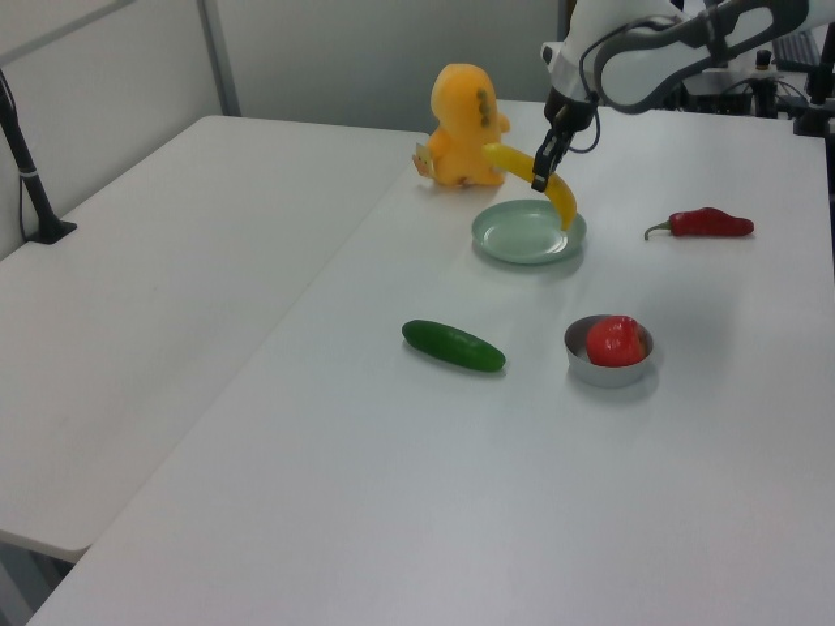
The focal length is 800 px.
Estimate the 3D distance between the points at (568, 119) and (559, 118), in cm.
1.4
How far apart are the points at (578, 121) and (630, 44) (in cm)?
20.3
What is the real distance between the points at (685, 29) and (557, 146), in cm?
29.9
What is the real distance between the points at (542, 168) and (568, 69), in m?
0.168
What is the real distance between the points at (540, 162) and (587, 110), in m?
0.105
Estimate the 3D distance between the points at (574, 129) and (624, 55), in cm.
20.9
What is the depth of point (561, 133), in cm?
120.1
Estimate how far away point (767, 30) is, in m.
0.912
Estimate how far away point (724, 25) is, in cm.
92.6
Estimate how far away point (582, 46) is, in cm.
110.2
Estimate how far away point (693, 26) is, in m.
0.944
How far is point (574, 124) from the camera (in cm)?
118.7
